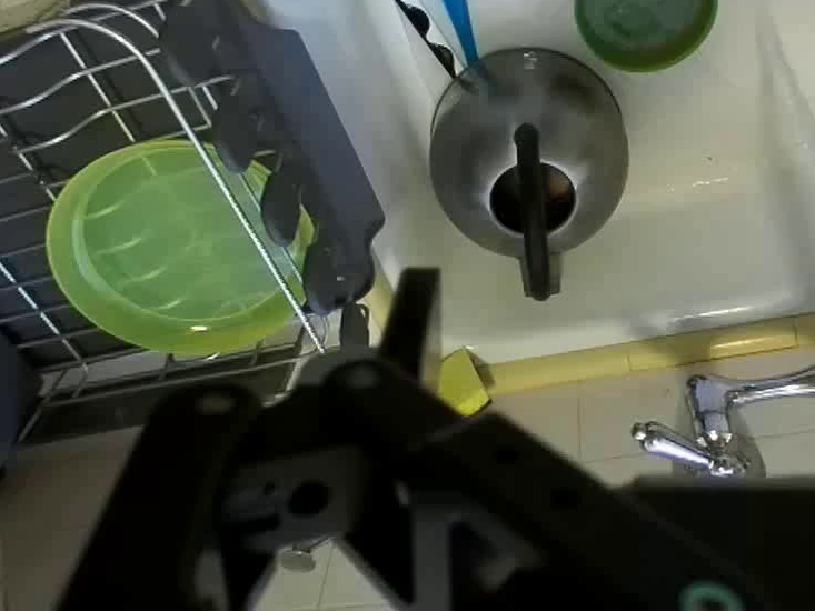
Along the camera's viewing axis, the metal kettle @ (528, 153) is 0.63 meters out.
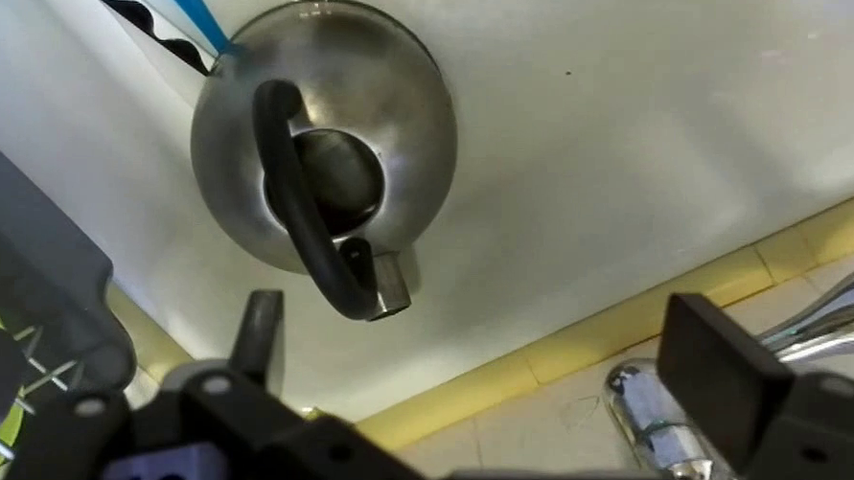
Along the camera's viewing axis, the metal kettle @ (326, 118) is 0.43 meters out.
